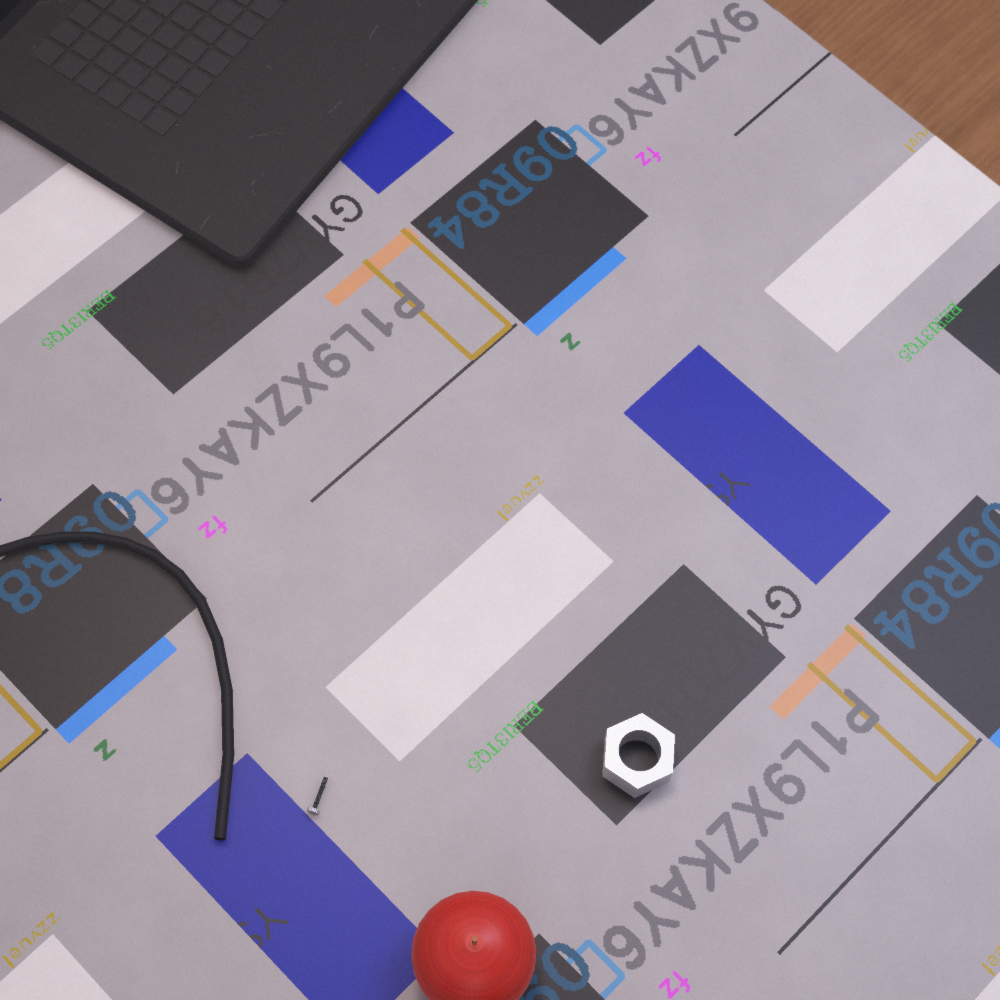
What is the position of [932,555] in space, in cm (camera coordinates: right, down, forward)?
(26.2, 3.4, 118.7)

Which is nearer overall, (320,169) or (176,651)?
(176,651)

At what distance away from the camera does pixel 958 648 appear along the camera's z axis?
116.3cm

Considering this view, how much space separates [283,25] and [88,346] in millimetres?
265

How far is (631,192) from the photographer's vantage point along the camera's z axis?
1286 mm

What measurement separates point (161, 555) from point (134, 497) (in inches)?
1.79

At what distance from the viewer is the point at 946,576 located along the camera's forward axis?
1.181m

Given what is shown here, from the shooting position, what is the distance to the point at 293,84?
4.265ft

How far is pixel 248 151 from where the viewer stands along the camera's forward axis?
1.278 metres

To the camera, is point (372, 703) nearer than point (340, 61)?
Yes

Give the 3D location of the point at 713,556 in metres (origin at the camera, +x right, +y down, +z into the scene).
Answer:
(0.129, 0.034, 1.183)

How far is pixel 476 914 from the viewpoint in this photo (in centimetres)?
103.3

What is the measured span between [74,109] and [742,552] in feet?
1.720

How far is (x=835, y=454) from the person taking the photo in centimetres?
121.3

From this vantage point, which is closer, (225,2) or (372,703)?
(372,703)

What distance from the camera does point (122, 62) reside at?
130.3cm

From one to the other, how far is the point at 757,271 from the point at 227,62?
378 millimetres
